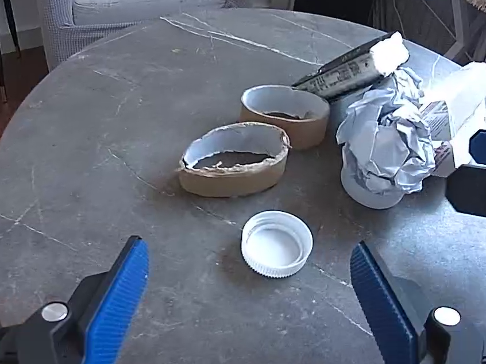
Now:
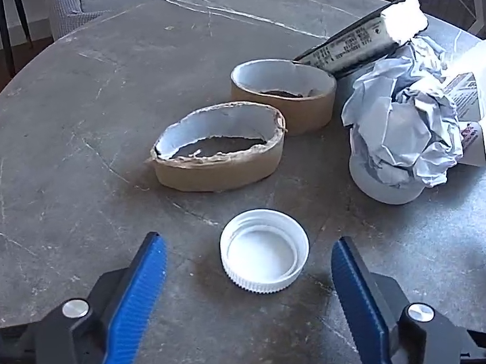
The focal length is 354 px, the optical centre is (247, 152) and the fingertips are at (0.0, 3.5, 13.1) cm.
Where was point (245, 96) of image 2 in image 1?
[253, 117]
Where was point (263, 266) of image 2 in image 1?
[276, 257]
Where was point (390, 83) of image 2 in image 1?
[376, 109]
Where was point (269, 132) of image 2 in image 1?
[276, 148]
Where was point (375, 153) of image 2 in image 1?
[364, 166]
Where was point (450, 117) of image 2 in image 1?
[424, 138]
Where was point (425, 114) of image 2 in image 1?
[404, 135]
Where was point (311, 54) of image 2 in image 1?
[308, 82]
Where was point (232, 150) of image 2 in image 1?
[248, 162]
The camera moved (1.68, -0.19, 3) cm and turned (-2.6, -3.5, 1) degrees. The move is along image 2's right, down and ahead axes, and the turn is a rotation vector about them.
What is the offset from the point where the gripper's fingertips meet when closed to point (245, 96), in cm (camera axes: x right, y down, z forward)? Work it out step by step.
Same point in image 1: (253, 117)
Lens distortion: small
Without the rotation = (253, 117) rotated by (2.6, 3.5, -1) degrees = (274, 100)
Parallax in x = 274 − 245 = 29 px
Pixels from centre = 274 − 247 = 27 px
Depth = (focal length × move right − pixels from centre × move ahead) / parallax = (354 × 1.68 − 27 × 3) / 29 = (594.72 − 81) / 29 = 513.72 / 29 = 17.7 cm
Right of the camera = (x − centre x) × depth / focal length = (245 − 247) × 17.7 / 354 = -0.1 cm
Down from the camera = (y − centre y) × depth / focal length = (96 − 152) × 17.7 / 354 = -2.8 cm
From the fingertips = (right, down, depth) − fingertips = (-0.1, -2.8, 17.7) − (0.0, 3.5, 13.1) = (-0.1, -6.3, 4.6) cm
Between the fingers? no
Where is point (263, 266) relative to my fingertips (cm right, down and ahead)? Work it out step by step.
Same point in image 1: (276, 257)
Lens distortion: small
Without the rotation = (276, 257) rotated by (2.6, 3.5, -1) degrees = (299, 240)
Parallax in x = 299 − 263 = 36 px
Pixels from centre = 299 − 247 = 52 px
Depth = (focal length × move right − pixels from centre × move ahead) / parallax = (354 × 1.68 − 52 × 3) / 36 = (594.72 − 156) / 36 = 438.72 / 36 = 12.2 cm
Right of the camera ≈ 0.6 cm
Down from the camera ≈ 4.1 cm
From the fingertips = (right, down, depth) − fingertips = (0.6, 4.1, 12.2) − (0.0, 3.5, 13.1) = (0.6, 0.6, -0.9) cm
Between the fingers? yes
